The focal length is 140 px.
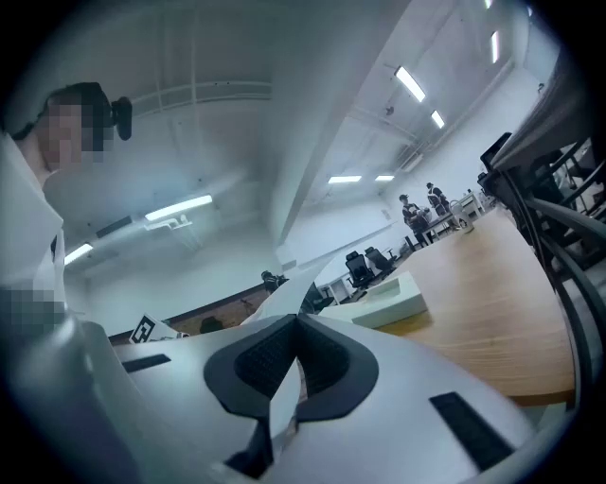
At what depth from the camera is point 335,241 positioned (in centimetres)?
420.8

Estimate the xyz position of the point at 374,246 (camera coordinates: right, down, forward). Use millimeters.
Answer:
(2601, 117, 4643)

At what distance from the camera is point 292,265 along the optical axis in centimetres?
346.7

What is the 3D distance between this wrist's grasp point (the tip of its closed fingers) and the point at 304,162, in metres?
1.765

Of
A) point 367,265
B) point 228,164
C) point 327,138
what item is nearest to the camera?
point 327,138

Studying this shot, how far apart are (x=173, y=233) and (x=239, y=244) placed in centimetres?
150.6

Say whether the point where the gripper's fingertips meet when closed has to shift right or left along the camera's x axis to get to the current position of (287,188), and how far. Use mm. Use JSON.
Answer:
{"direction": "left", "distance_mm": 186}

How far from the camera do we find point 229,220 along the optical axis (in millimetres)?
3421

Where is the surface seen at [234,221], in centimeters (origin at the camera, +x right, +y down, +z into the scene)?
(-171.2, -55.7, 352.2)

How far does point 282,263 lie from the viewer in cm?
332.7

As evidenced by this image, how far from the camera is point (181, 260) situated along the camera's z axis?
110.55 inches

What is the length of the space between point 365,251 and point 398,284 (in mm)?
3911

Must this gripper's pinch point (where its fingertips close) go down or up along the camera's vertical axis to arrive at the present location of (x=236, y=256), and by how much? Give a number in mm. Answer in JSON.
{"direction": "down", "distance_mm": 278}

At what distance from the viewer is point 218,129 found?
5.543ft

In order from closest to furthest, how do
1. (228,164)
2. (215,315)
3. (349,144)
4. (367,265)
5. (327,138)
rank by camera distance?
(327,138)
(228,164)
(215,315)
(349,144)
(367,265)

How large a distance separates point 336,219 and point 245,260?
120.09 inches

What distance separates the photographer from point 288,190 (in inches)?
83.27

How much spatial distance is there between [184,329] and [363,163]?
650.4 centimetres

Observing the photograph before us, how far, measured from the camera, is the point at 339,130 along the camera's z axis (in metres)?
2.640

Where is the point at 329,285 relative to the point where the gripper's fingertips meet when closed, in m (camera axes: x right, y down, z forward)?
(0.694, 0.942, 3.144)

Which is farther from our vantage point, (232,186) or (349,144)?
(349,144)

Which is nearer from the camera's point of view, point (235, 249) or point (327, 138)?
point (327, 138)

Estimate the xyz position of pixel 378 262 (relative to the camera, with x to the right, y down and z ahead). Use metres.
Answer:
(2.181, 0.542, 3.662)

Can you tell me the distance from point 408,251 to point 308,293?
429.4 centimetres

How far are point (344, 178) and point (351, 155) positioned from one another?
32.98 inches

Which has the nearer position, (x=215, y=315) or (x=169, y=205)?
(x=169, y=205)

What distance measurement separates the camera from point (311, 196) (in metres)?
4.238
